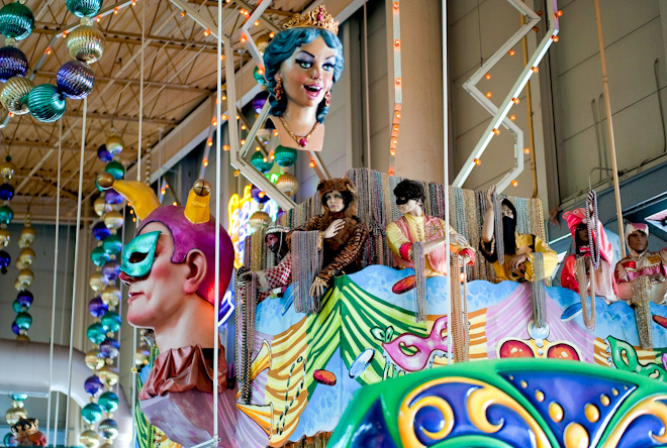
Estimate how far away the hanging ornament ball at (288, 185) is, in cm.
943.8
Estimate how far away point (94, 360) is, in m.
10.625
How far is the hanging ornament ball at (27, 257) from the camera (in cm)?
1155.5
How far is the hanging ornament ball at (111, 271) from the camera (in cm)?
1145.3
